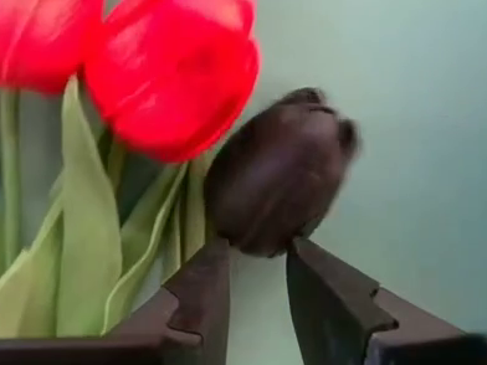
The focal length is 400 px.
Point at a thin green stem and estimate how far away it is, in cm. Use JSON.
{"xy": [9, 104], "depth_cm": 10.7}
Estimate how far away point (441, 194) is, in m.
0.121
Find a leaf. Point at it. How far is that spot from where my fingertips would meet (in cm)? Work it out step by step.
Where the fingertips would meet: pixel (267, 252), depth ~ 10.9 cm
Leaf: pixel (91, 263), depth ~ 10.6 cm
Forward = object depth - fingertip depth = 10.6 - 10.9 = -0.3 cm
Right of the fingertips ~ -4.7 cm
Down from the fingertips ~ 0.3 cm
Distance = sqrt(forward**2 + right**2 + down**2) = sqrt((-0.3)**2 + (-4.7)**2 + 0.3**2) = 4.7 cm
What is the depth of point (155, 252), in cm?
11.3
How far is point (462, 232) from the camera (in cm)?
12.4
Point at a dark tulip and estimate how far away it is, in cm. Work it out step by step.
Pixel: (276, 173)
Opposite edges: (222, 235), (338, 114)
Size in pixels = sqrt((338 - 222)**2 + (235 - 114)**2) = 168 px
True size ~ 4.1 cm
Depth = focal length * true size / size in pixels = 400 * 4.1 / 168 = 9.8 cm
